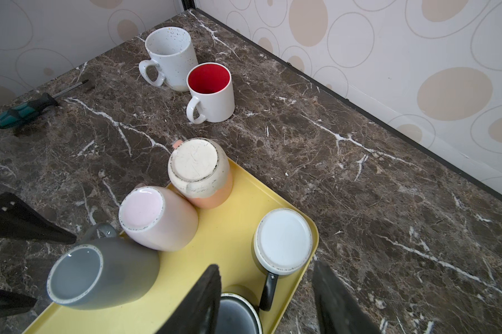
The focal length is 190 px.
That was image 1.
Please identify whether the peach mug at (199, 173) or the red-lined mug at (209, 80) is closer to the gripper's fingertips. peach mug
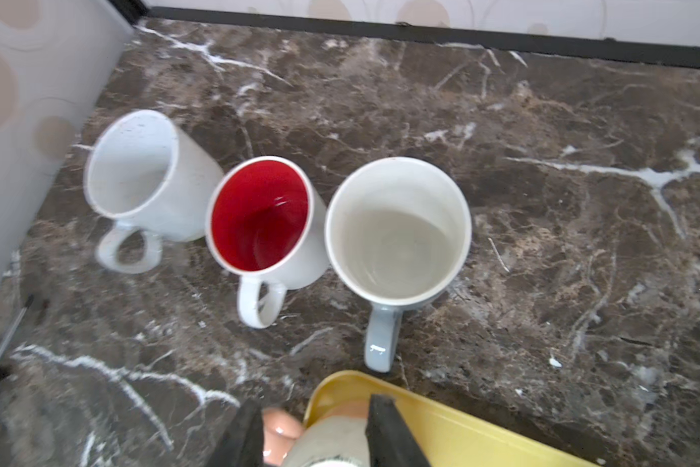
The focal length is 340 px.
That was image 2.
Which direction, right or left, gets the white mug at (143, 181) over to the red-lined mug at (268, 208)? right
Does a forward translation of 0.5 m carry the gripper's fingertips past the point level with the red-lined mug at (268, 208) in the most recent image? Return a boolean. True
